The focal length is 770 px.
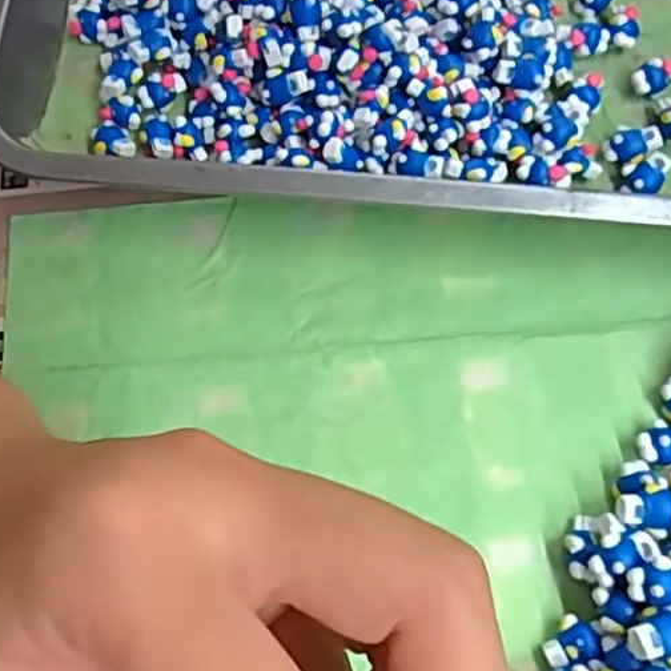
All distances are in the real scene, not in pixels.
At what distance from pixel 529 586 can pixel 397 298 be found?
0.115m

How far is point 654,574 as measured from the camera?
267 mm

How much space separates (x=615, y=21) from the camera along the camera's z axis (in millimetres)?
354

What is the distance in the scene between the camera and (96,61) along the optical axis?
34.7 cm

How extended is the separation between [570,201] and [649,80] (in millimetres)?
95

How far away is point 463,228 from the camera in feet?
1.109

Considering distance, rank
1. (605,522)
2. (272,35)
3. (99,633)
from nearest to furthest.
(99,633) < (605,522) < (272,35)

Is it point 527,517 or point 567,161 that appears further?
point 567,161

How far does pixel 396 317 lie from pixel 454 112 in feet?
0.289

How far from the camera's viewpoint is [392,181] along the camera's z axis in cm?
29.4

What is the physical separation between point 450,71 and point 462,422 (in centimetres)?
14.8

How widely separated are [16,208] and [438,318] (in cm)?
19.1

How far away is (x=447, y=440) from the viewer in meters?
0.307

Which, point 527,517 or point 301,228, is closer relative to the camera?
point 527,517

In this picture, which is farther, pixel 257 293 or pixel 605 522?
pixel 257 293

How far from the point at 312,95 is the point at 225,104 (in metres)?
0.038

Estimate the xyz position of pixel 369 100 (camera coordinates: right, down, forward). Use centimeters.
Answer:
(1.3, -9.9, 32.3)

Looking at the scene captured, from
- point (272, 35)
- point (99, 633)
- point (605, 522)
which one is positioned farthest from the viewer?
point (272, 35)

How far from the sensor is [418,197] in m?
0.292

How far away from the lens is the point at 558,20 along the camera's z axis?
13.97 inches

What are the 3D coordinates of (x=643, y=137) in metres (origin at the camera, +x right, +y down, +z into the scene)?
(0.126, -0.084, 0.338)

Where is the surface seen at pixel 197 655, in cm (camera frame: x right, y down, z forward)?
(-2.0, 4.4, 10.9)

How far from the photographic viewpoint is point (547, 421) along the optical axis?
1.020 feet
